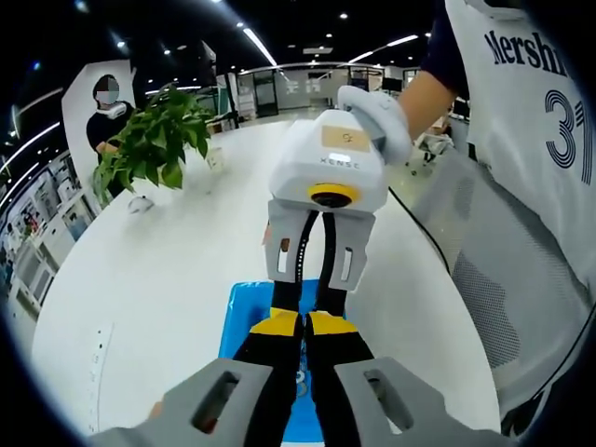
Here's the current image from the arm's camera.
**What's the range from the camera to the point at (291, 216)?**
Maybe 15.2 centimeters.

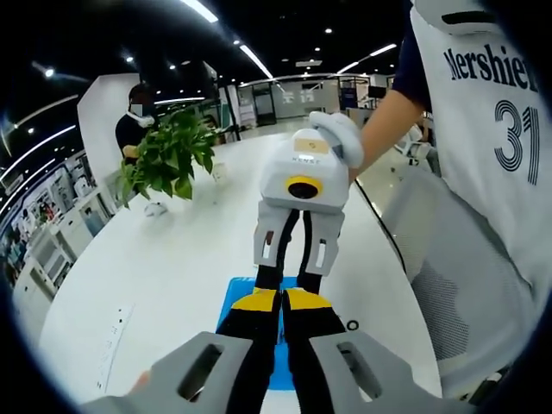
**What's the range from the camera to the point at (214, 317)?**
Maybe 26.0 centimeters.

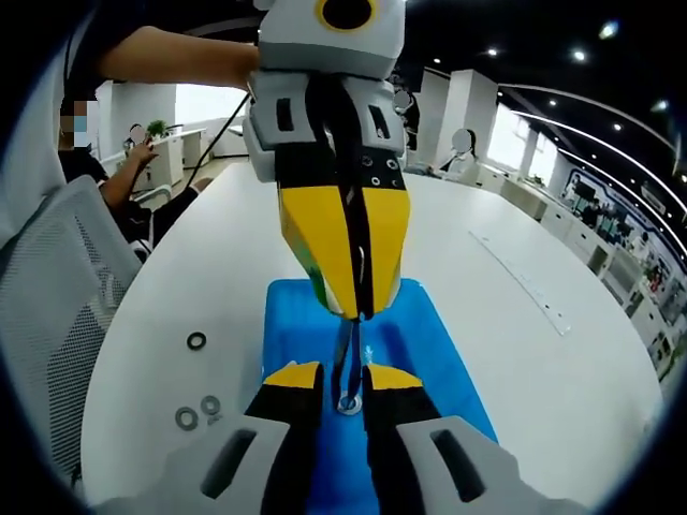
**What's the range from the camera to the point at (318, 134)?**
Maybe 8.5 centimeters.

